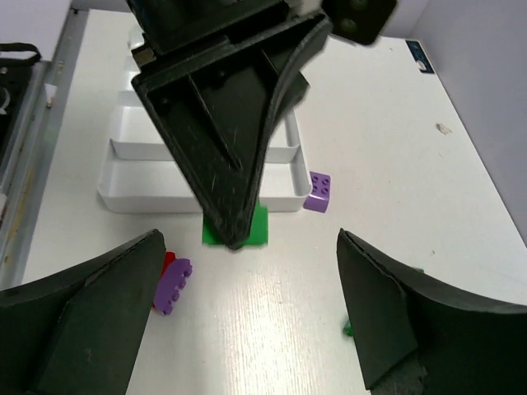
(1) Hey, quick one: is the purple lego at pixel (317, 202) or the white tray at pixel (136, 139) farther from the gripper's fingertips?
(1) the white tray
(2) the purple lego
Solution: 1
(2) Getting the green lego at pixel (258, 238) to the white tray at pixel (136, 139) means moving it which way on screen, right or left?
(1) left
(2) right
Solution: 1
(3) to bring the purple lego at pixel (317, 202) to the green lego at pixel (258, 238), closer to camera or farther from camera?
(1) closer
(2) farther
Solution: 1
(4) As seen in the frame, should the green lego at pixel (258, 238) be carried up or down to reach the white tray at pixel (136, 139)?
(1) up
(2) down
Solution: 1
